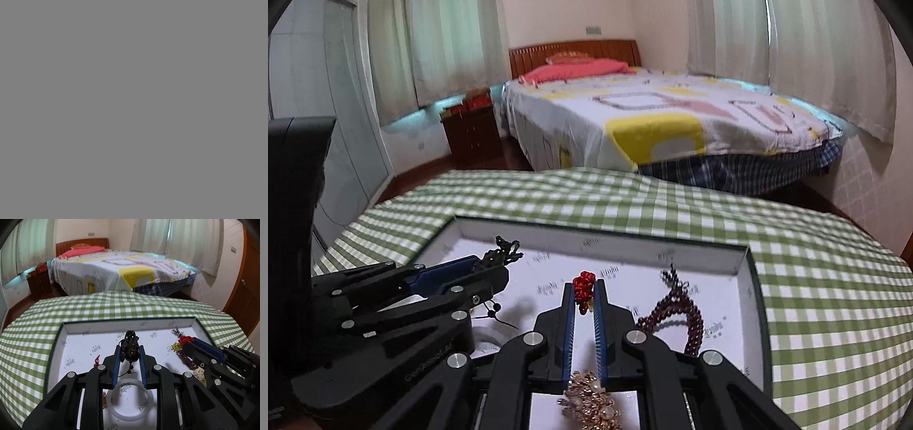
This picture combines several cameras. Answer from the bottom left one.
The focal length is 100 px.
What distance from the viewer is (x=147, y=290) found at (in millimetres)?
507

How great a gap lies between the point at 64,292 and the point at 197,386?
1853 mm

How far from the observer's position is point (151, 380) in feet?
0.218

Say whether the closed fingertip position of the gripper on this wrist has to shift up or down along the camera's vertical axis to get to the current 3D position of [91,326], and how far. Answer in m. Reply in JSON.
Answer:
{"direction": "up", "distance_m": 0.029}

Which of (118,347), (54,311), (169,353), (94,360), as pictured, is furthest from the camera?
(54,311)

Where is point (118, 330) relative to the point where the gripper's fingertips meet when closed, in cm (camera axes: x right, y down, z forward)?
(-2.4, -1.9, 8.4)

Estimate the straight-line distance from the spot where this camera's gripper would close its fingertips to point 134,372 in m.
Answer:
0.053

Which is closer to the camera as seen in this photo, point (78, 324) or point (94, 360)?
point (94, 360)

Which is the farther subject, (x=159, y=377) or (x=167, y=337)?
(x=167, y=337)

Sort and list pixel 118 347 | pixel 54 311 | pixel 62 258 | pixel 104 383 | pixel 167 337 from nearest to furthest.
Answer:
pixel 104 383 < pixel 118 347 < pixel 167 337 < pixel 54 311 < pixel 62 258

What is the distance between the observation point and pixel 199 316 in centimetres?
29.2

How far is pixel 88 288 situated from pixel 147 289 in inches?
13.61

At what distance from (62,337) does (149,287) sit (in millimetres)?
468

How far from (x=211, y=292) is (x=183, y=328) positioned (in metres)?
1.516

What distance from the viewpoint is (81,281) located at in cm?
56.3

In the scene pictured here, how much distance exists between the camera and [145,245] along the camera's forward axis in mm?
1380

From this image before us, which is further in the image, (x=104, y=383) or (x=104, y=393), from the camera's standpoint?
(x=104, y=393)

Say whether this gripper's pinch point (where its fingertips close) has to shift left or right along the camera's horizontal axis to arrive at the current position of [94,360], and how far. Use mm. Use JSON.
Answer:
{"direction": "left", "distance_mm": 64}

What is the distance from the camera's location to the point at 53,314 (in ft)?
0.781

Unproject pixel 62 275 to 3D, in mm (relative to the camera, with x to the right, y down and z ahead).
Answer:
(-800, -572, 879)

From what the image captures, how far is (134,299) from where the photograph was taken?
1.149 feet

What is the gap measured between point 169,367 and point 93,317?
0.212m

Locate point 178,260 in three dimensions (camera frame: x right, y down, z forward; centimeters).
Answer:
(75.2, -98.8, 121.3)

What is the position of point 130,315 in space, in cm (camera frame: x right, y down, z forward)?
(0.0, -2.2, 26.3)

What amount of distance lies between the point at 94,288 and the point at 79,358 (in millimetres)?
430

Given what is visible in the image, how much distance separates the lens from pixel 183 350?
11.4 centimetres

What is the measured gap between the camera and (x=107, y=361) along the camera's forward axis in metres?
0.090
